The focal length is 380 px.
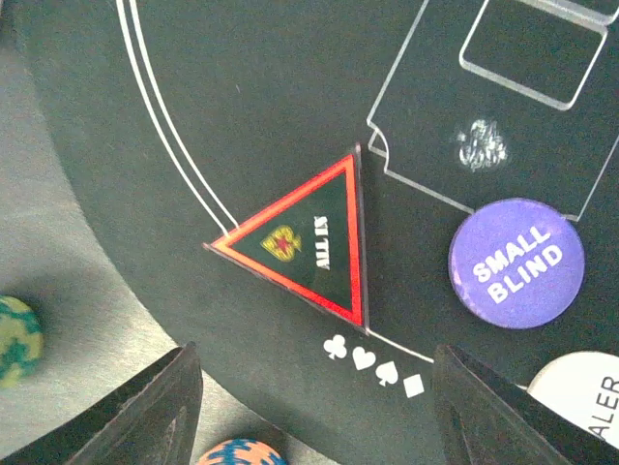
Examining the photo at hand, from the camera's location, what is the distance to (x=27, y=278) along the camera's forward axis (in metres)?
0.161

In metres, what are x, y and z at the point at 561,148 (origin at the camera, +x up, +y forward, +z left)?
(0.032, 0.140, -0.096)

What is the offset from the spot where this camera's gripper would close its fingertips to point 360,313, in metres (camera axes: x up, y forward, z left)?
(0.003, 0.049, -0.018)

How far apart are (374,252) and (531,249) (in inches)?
2.21

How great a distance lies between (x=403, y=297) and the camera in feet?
0.472

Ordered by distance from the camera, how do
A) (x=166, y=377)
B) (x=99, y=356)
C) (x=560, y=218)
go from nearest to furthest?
(x=166, y=377)
(x=560, y=218)
(x=99, y=356)

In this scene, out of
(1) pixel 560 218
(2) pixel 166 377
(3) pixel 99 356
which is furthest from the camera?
(3) pixel 99 356

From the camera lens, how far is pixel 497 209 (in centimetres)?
13.8

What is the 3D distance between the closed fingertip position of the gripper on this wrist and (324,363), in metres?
0.054

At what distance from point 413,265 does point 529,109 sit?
73 millimetres

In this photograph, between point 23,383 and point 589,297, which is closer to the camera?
point 589,297

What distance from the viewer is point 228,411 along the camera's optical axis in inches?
5.97

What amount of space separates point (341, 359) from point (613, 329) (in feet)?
0.328

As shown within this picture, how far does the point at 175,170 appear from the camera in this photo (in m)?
0.153

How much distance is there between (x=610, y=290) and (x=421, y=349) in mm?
72

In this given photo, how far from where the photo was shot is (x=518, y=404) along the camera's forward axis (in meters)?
0.061

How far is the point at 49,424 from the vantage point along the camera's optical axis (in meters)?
0.158

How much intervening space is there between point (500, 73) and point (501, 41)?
0.012m

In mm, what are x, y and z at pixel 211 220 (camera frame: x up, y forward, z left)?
(5, 152, 38)

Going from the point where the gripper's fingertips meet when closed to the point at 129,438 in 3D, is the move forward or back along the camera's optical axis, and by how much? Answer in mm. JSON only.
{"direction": "back", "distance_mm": 35}

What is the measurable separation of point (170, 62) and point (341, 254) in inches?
4.13

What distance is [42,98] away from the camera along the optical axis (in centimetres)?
16.0

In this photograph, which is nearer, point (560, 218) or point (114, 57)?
point (560, 218)

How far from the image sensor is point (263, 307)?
14.9 cm

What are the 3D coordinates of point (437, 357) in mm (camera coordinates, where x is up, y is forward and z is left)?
(-30, 91, -32)

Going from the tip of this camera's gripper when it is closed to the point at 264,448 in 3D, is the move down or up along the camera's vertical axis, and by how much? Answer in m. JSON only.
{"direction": "down", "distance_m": 0.050}

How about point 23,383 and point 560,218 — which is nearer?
point 560,218
